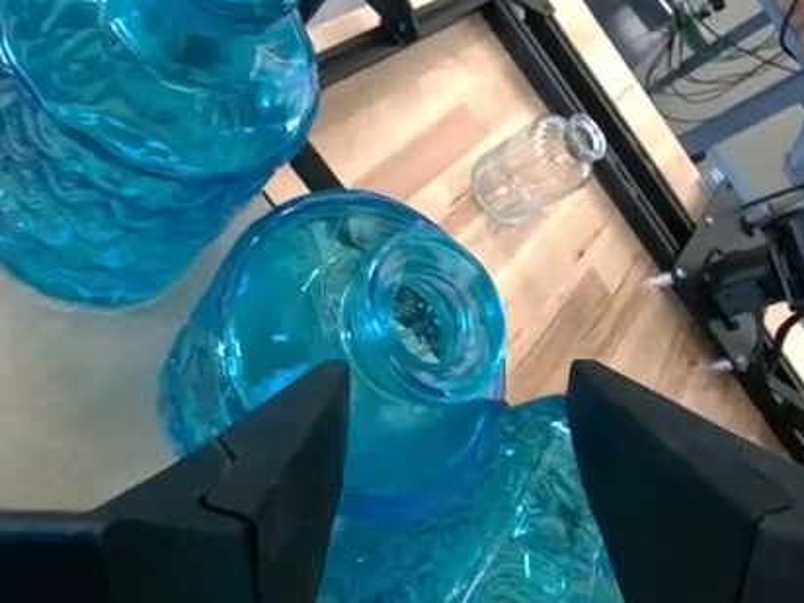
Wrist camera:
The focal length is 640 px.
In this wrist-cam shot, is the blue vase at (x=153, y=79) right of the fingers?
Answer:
No
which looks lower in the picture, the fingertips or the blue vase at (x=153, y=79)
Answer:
The fingertips
